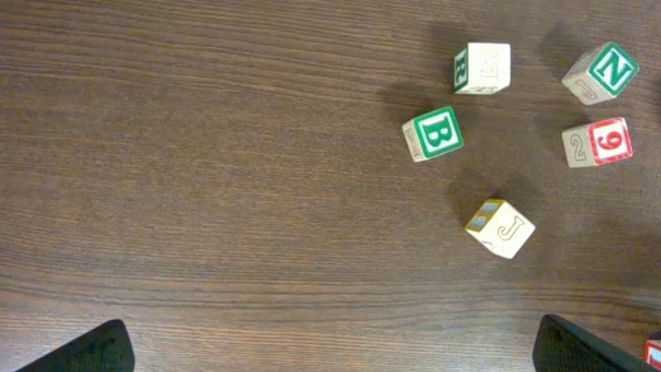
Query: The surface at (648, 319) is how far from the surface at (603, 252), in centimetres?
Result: approx. 6.9 centimetres
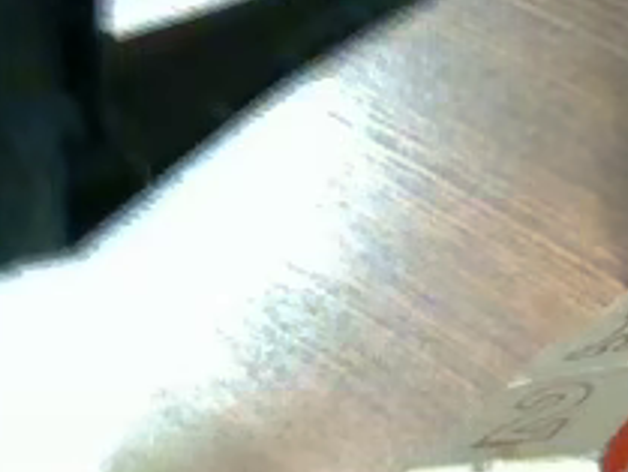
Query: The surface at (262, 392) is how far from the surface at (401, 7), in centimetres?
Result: approx. 15.1 centimetres
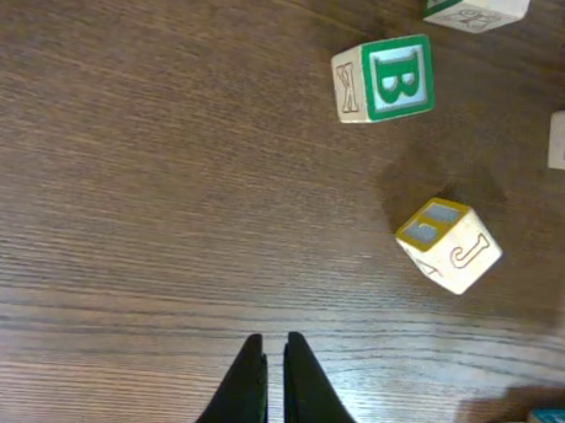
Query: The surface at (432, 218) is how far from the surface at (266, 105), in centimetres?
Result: approx. 9.5 centimetres
